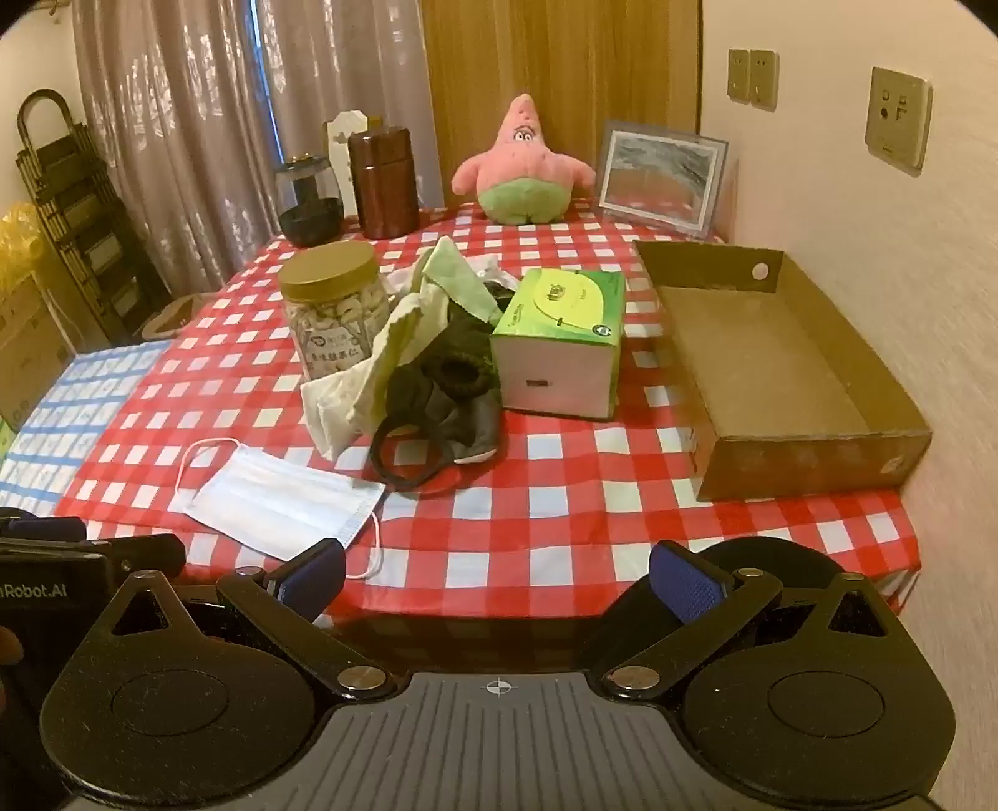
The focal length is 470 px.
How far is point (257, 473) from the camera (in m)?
0.369
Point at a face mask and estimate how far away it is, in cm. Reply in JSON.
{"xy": [279, 508], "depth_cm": 33.8}
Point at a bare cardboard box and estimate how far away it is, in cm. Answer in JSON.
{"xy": [791, 407], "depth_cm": 37.2}
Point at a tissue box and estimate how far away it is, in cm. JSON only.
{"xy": [556, 339], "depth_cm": 33.6}
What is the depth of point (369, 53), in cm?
120.0
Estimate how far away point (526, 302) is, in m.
0.370
